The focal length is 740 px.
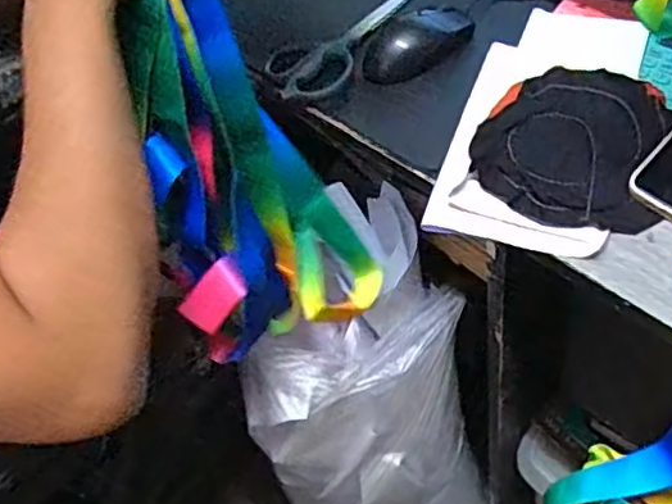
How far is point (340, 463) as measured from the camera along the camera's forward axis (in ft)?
2.362

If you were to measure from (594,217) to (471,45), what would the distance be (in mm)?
236

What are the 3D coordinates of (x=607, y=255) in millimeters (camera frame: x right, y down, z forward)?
(184, 3, 481)

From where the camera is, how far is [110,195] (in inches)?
16.54

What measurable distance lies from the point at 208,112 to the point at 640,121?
1.038 ft

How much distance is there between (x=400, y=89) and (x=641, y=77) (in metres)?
0.205

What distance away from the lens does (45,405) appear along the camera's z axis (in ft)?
1.358

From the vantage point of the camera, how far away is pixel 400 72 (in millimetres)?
644

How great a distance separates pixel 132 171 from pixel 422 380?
0.349m

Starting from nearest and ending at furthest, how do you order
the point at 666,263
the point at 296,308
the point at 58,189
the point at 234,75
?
the point at 58,189 < the point at 666,263 < the point at 234,75 < the point at 296,308

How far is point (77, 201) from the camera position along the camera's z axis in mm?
411

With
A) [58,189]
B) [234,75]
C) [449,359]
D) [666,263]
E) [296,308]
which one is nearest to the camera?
[58,189]

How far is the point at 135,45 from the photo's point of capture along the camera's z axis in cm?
47.4

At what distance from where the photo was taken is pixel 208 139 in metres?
0.503

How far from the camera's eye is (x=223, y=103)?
500 mm

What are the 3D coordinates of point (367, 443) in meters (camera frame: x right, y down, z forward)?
(0.032, 0.176, 0.697)

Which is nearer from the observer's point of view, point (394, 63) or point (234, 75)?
point (234, 75)

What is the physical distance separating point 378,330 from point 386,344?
0.047 ft

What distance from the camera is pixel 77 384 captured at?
408 mm

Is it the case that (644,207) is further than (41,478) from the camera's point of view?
No

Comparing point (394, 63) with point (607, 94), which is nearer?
point (607, 94)

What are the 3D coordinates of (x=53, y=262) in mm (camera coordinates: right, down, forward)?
(-141, 4, 398)
